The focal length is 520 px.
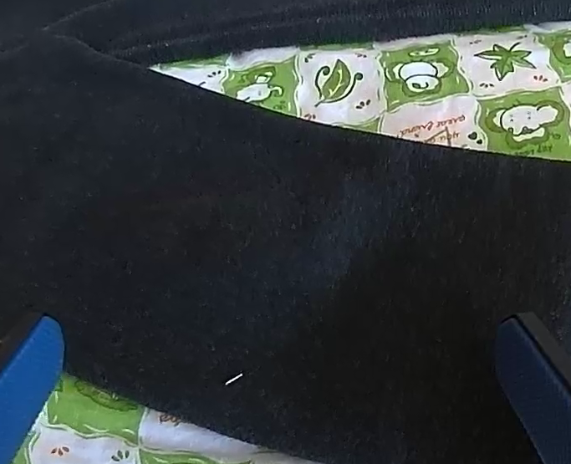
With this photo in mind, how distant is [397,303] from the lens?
0.525ft

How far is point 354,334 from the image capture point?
0.159 meters

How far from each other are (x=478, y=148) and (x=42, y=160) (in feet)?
0.649

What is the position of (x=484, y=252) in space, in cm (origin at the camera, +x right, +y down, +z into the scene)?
(6.5, 0.8, 15.8)

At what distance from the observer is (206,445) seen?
0.155 meters

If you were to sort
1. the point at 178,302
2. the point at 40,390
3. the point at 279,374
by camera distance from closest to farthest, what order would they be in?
the point at 40,390, the point at 279,374, the point at 178,302

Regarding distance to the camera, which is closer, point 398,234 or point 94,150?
point 398,234

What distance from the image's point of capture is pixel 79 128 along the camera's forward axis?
0.234m

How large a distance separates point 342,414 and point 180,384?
0.054m

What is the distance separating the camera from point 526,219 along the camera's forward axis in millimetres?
159

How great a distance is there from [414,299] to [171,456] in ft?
0.308

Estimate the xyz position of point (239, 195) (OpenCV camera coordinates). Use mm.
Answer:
(-18, -14, 200)

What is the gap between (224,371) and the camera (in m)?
0.163

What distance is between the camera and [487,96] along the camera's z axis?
0.205 meters

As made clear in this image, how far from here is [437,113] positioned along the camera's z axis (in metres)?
0.210

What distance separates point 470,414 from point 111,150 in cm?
18.4

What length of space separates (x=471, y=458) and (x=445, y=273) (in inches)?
2.36

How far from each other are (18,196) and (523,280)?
213 mm

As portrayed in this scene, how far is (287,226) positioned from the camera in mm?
188

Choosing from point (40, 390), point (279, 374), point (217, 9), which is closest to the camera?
point (40, 390)

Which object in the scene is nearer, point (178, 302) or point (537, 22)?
point (178, 302)

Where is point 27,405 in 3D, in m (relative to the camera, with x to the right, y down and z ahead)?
(-0.052, 0.037, 0.092)

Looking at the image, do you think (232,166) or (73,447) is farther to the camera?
(232,166)
